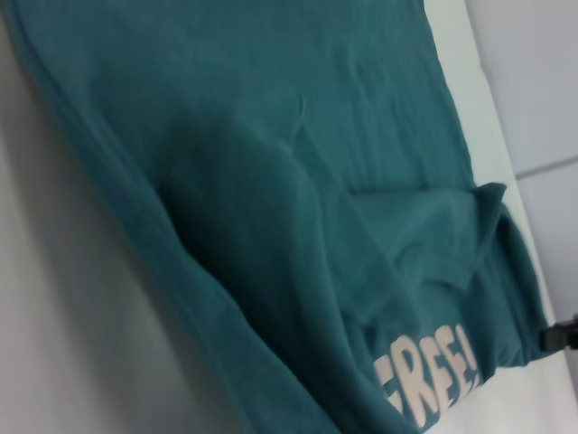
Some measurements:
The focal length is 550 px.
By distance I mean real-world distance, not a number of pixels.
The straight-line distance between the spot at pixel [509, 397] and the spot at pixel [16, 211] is 18.7 in.
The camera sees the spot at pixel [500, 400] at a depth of 19.2 in.
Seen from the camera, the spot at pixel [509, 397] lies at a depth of 20.0 in.
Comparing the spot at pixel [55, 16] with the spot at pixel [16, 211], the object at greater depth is the spot at pixel [55, 16].
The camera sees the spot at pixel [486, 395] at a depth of 18.1 in.
